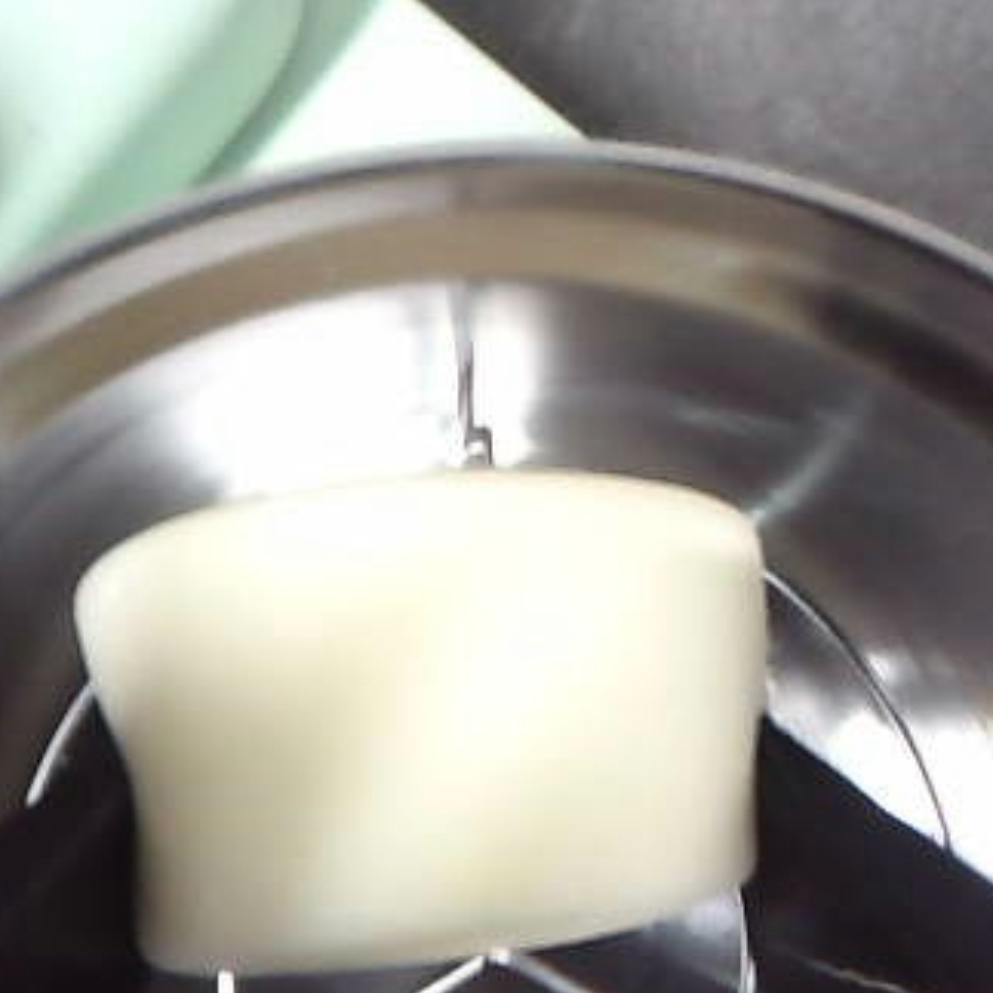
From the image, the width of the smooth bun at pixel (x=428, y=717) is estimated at 0.035 m.
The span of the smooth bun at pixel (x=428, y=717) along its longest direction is 0.051 m.
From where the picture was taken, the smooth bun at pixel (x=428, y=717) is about 0.101 m away.
